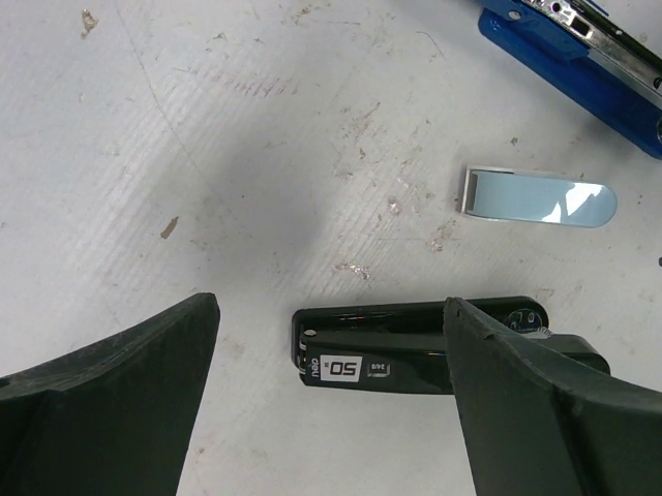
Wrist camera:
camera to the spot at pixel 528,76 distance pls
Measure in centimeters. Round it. The depth is 23 centimeters.
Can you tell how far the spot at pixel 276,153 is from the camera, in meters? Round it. 0.22 meters, roughly.
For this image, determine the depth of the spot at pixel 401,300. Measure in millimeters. It's 249 millimeters away.
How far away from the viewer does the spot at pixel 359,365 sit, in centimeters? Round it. Maybe 21 centimeters.
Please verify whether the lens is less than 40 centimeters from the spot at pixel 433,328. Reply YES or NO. YES
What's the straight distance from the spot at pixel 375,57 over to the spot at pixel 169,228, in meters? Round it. They're about 0.13 meters apart.
